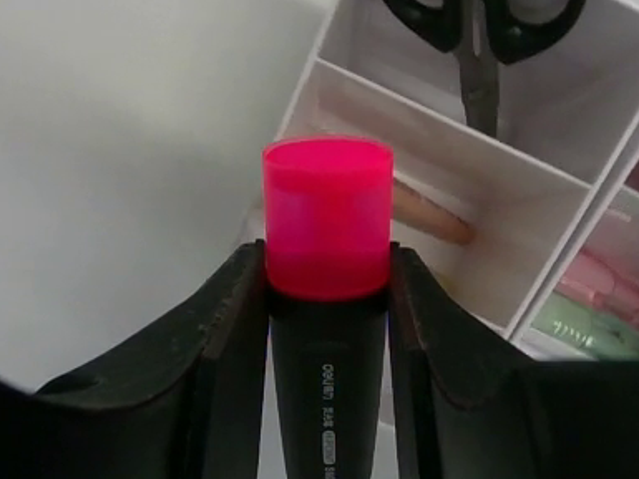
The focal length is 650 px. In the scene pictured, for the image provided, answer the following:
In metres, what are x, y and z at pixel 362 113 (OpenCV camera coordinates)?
(0.015, -0.043, 0.216)

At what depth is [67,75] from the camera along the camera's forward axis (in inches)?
12.00

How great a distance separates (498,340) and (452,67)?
20.8 cm

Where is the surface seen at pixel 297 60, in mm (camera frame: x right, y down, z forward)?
(-10, -86, 307)

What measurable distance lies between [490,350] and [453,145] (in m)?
0.134

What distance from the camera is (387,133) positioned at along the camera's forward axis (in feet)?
0.752

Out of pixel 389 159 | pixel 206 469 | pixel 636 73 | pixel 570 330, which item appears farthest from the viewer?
pixel 570 330

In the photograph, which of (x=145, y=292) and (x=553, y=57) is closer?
(x=553, y=57)

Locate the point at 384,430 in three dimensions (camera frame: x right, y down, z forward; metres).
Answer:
(0.030, 0.085, 0.300)

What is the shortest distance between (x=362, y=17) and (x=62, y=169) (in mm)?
160

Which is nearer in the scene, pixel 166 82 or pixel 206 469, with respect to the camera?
pixel 206 469

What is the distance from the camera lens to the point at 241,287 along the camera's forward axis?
11.7 cm

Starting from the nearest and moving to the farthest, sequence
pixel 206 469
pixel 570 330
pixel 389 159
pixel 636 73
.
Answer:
1. pixel 206 469
2. pixel 389 159
3. pixel 636 73
4. pixel 570 330

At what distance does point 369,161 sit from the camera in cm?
12.2

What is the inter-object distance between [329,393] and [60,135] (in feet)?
0.719

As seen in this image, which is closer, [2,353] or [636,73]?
[636,73]

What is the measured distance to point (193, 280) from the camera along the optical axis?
303 mm

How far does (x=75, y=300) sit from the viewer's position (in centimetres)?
30.2

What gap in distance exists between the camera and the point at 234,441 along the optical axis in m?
0.102

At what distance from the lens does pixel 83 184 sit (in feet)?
0.995

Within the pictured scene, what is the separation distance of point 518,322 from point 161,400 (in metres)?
0.168

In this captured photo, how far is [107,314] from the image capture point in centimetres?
30.2

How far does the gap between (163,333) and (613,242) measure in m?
0.207
